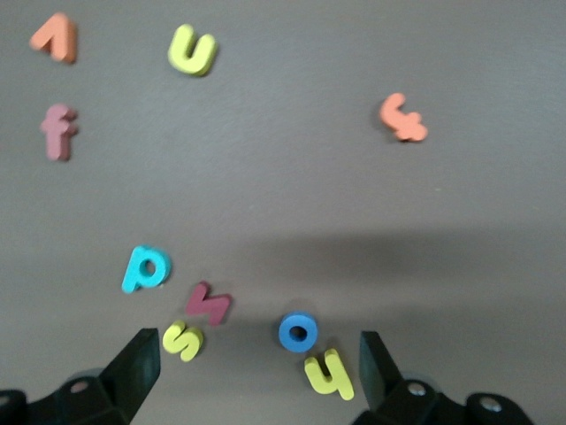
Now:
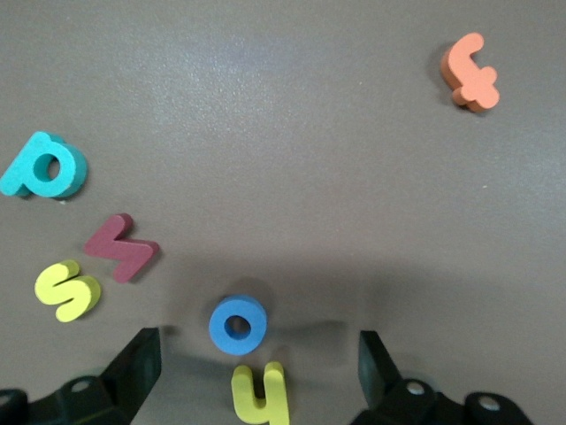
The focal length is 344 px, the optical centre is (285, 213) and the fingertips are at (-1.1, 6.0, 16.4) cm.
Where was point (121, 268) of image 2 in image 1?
[212, 316]
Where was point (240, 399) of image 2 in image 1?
[314, 379]
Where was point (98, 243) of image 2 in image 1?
[193, 304]
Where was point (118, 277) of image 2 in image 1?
[211, 323]
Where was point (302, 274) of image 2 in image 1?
[330, 286]
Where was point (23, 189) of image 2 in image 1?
[136, 285]
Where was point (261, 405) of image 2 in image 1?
[329, 380]
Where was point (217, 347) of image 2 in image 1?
[288, 350]
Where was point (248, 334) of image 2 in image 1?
[306, 336]
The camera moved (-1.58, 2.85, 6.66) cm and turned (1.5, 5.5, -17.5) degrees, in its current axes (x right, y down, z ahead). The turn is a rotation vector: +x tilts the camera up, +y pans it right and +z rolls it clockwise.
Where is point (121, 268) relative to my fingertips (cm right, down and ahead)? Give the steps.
Match in image 1: (212, 316)
Lens distortion: small
With the camera's turn undone = (212, 316) rotated by (-1.5, -5.5, 17.5) degrees = (146, 296)
Parallax in y = 296 - 268 = 28 px
Pixels from centre = 296 - 213 = 83 px
Depth = (focal length * move down - pixels from centre * move ahead) / parallax = (344 * 2.85 - 83 * 6.66) / 28 = (980.4 - 552.78) / 28 = 427.62 / 28 = 15.3 cm
Right of the camera = (x - centre x) * depth / focal length = (121 - 285) * 15.3 / 344 = -7.3 cm
Down from the camera = (y - centre y) * depth / focal length = (268 - 213) * 15.3 / 344 = 2.4 cm
From the fingertips = (right, down, depth) - fingertips = (-7.3, 2.4, 15.3) - (-1.1, 6.0, 16.4) = (-6.2, -3.6, -1.1) cm
Between the fingers? no
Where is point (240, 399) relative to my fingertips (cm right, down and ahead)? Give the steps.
Match in image 1: (314, 379)
Lens distortion: small, but there's too little parallax to triangulate reliably
Estimated depth ≈ 14.9 cm
Right of the camera = (x - centre x) * depth / focal length = (240 - 285) * 14.9 / 344 = -1.9 cm
Down from the camera = (y - centre y) * depth / focal length = (399 - 213) * 14.9 / 344 = 8.1 cm
From the fingertips = (right, down, depth) - fingertips = (-1.9, 8.1, 14.9) - (-1.1, 6.0, 16.4) = (-0.8, 2.1, -1.5) cm
Between the fingers? no
